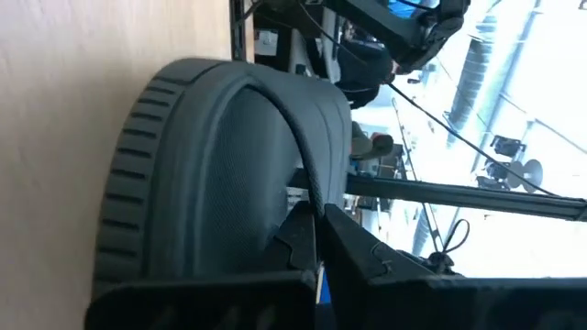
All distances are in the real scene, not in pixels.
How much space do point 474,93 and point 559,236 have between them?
178.9 centimetres

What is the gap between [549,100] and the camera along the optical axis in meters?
3.095

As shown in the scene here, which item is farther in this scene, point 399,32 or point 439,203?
point 439,203

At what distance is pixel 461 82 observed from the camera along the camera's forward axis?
3641 millimetres

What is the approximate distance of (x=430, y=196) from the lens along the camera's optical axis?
615mm

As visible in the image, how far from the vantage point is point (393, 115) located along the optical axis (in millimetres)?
3928

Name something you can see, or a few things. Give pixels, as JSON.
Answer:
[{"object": "black slide", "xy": [220, 174]}]

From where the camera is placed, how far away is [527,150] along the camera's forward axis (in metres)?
3.212

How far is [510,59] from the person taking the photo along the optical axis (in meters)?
3.427

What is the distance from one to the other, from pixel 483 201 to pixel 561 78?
350.0cm

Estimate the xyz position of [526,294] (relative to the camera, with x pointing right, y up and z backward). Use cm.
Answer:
(2.8, -1.5, -3.5)

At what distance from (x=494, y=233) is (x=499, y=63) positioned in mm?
1979

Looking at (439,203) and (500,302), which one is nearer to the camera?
(500,302)

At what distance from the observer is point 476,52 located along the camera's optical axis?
3.514 m

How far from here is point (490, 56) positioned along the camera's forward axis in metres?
3.466

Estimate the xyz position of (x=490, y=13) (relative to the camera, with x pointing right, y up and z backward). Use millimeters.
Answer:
(2233, 1778, -3380)

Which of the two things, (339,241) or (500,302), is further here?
(339,241)

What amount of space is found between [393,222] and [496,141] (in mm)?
1601
